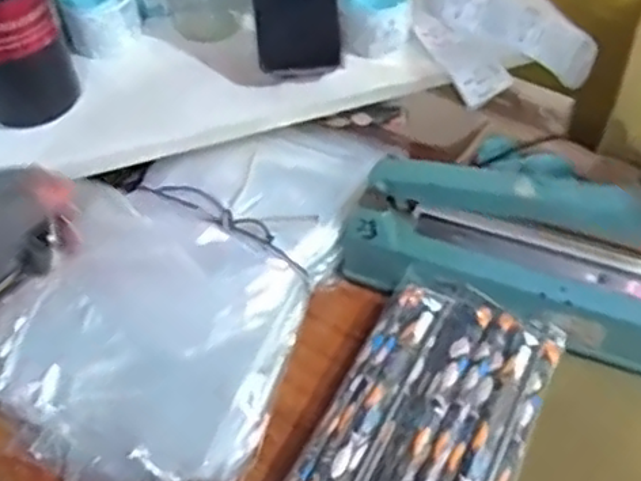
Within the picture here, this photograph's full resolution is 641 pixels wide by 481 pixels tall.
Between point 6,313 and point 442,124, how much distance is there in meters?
0.463

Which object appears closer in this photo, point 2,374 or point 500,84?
point 2,374

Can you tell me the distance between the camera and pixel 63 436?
2.128 feet

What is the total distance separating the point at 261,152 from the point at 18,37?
22.8 centimetres

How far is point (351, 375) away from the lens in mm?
632

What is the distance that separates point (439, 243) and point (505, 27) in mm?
251

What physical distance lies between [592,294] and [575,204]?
0.079 meters

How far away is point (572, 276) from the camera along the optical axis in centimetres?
62.7

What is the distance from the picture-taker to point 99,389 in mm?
643

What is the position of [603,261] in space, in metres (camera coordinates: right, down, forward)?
(0.231, 0.017, 0.619)

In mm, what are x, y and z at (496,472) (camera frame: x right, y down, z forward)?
(126, 163, 562)

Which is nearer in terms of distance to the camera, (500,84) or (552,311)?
(552,311)

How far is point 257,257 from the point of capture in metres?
0.676

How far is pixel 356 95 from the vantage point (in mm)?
725

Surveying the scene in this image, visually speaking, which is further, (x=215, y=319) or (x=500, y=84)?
(x=500, y=84)

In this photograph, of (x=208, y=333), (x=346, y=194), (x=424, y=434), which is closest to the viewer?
(x=424, y=434)

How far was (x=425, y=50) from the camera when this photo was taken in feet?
2.474

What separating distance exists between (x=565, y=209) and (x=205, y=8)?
1.388 ft

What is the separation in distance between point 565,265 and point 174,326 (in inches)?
12.60

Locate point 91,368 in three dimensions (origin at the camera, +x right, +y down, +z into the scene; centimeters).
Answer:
(-17.7, 9.9, 65.3)

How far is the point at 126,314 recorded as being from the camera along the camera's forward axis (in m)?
0.663

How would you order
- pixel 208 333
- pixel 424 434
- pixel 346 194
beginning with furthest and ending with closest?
pixel 346 194 > pixel 208 333 > pixel 424 434

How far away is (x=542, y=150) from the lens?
717 mm
